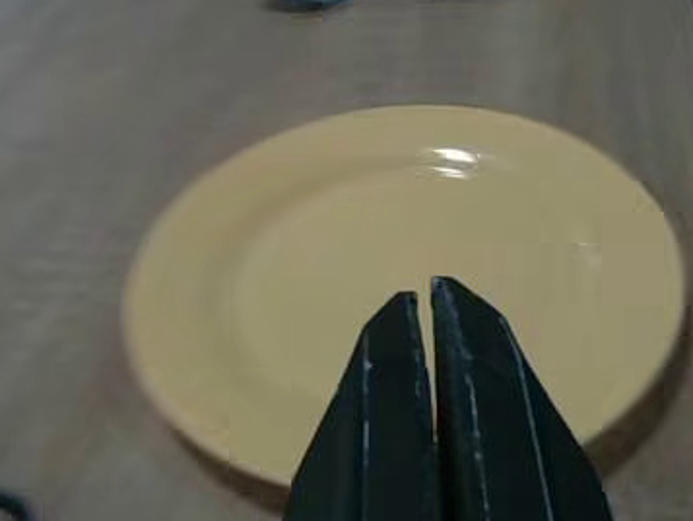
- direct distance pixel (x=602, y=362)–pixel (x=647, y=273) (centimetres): 5
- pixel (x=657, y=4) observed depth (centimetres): 48
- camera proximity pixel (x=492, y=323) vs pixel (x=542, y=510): pixel (x=542, y=510)
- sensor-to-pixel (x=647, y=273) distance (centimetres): 30
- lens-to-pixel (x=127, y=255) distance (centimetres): 37
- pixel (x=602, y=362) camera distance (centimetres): 27
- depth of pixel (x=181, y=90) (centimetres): 49
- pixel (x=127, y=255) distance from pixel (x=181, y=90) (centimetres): 15
